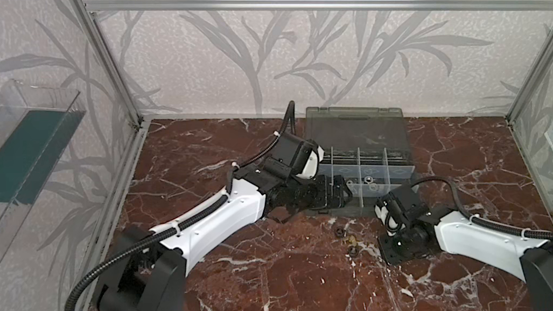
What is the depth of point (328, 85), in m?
1.199
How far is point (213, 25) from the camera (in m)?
1.040
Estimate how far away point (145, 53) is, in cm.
110.1
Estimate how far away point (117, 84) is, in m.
1.132
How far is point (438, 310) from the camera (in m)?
0.866
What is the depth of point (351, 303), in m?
0.875
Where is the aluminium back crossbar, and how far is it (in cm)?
(342, 2), 99.0 cm
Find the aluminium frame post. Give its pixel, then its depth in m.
(538, 69), 1.114 m
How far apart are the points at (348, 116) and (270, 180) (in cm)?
64.8
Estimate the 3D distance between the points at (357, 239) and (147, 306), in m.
0.600
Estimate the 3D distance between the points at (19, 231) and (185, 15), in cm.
63.1
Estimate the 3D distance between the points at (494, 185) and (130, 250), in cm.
95.2
